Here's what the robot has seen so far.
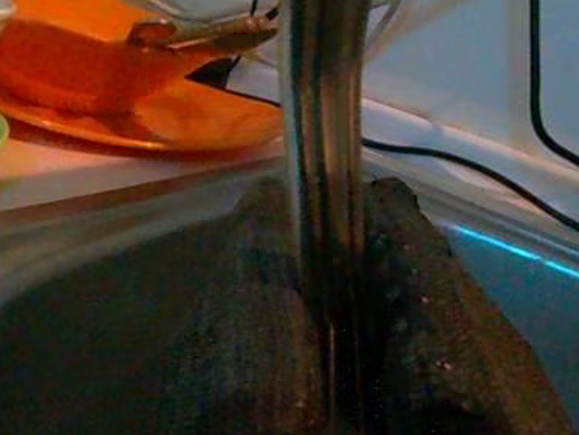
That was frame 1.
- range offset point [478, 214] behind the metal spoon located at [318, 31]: 13.5 inches
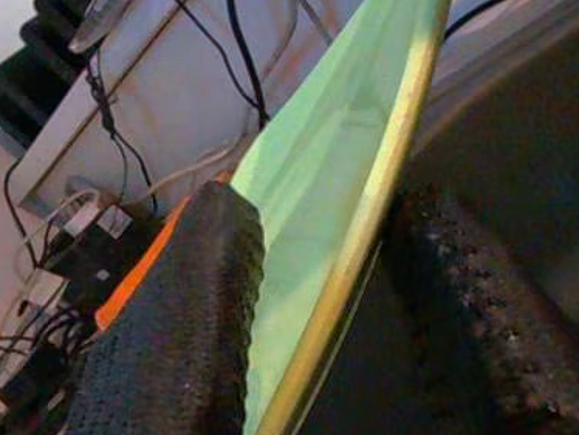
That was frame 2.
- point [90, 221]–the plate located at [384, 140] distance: 29.7 inches
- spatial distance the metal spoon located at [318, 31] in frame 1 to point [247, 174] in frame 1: 12.1 inches
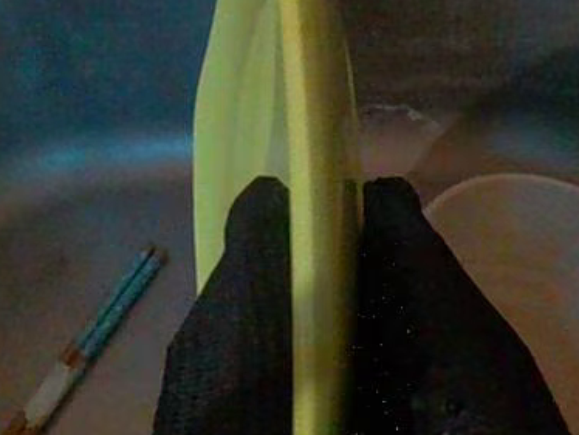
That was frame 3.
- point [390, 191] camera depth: 3.3 inches
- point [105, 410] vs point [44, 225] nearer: point [105, 410]
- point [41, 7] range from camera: 12.4 inches
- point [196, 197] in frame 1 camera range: 13.0 inches
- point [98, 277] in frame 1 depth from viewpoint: 9.8 inches
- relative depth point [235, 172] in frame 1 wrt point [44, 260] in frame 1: 5.8 inches
